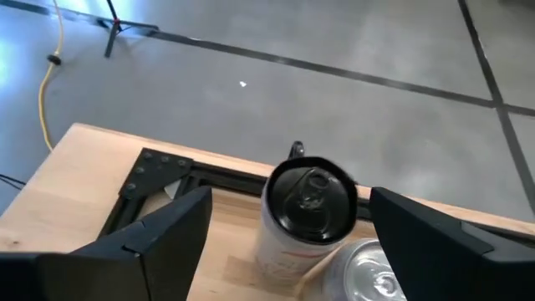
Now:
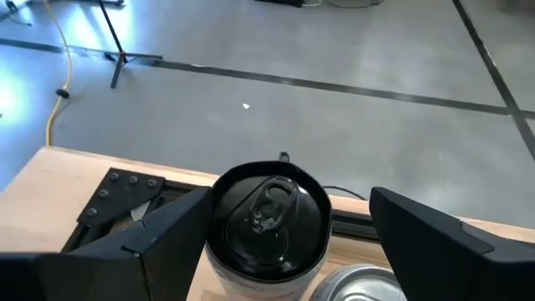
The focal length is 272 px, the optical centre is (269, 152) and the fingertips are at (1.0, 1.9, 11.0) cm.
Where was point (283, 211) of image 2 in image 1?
[323, 195]
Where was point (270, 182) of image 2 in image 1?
[312, 173]
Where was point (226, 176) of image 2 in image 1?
[280, 166]
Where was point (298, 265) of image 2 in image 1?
[332, 235]
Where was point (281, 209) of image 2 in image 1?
[322, 194]
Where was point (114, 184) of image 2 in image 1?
[148, 162]
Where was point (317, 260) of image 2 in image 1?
[346, 233]
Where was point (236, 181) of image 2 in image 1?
[285, 170]
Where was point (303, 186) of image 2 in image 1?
[337, 177]
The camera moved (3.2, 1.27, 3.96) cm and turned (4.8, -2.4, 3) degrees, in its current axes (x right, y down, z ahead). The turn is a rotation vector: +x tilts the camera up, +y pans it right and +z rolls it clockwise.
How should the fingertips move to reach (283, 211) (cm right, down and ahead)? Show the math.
Match in image 1: (323, 195)
Lens distortion: small
Without the rotation = (323, 195) rotated by (-4.8, 2.4, -3) degrees = (339, 216)
Disparity in x = 339 - 283 = 56 px
Pixels from centre = 339 - 269 = 70 px
Depth = (focal length * move right - pixels from centre * move ahead) / disparity = (272 * 3.2 - 70 * 3.96) / 56 = (870.4 - 277.2) / 56 = 593.2 / 56 = 10.6 cm
Right of the camera = (x - centre x) * depth / focal length = (283 - 269) * 10.6 / 272 = 0.5 cm
Down from the camera = (y - centre y) * depth / focal length = (211 - 152) * 10.6 / 272 = 2.3 cm
Offset = (right, down, depth) - fingertips = (0.5, 2.3, 10.6) - (1.0, 1.9, 11.0) = (-0.5, 0.4, -0.4) cm
Between the fingers? yes
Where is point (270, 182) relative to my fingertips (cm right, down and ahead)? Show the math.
Match in image 1: (312, 173)
Lens distortion: small
Without the rotation = (312, 173) rotated by (-4.8, 2.4, -3) degrees = (326, 194)
Disparity in x = 326 - 270 = 56 px
Pixels from centre = 326 - 269 = 57 px
Depth = (focal length * move right - pixels from centre * move ahead) / disparity = (272 * 3.2 - 57 * 3.96) / 56 = (870.4 - 225.72) / 56 = 644.68 / 56 = 11.5 cm
Right of the camera = (x - centre x) * depth / focal length = (270 - 269) * 11.5 / 272 = 0.0 cm
Down from the camera = (y - centre y) * depth / focal length = (182 - 152) * 11.5 / 272 = 1.3 cm
Offset = (right, down, depth) - fingertips = (0.0, 1.3, 11.5) - (1.0, 1.9, 11.0) = (-1.0, -0.6, 0.5) cm
Between the fingers? maybe
